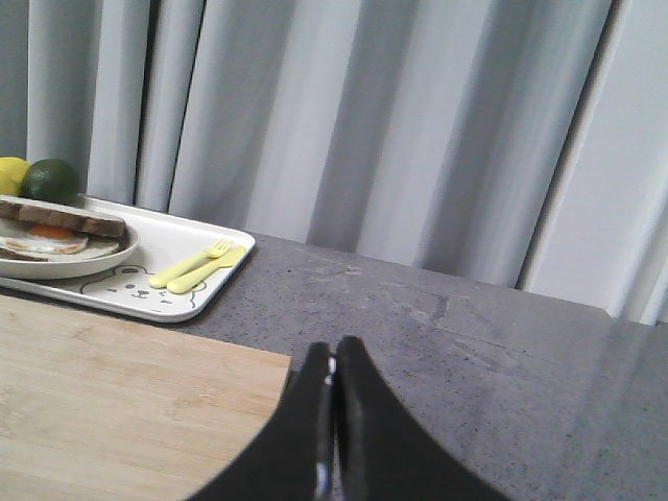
In this photo, of the wooden cutting board at pixel (116,401) and point (623,189), the more distant one is point (623,189).
The distance separating the wooden cutting board at pixel (116,401) and point (623,189) is roughly 26.2 in.
Comparing how far point (569,337) and point (213,460) are from the camera, the farther is point (569,337).
Along the camera's viewing axis, point (79,331) is 16.9 in out.
The range from the camera to point (214,458) is 12.9 in.
From the viewpoint of this photo, point (172,243) is 26.4 in away.
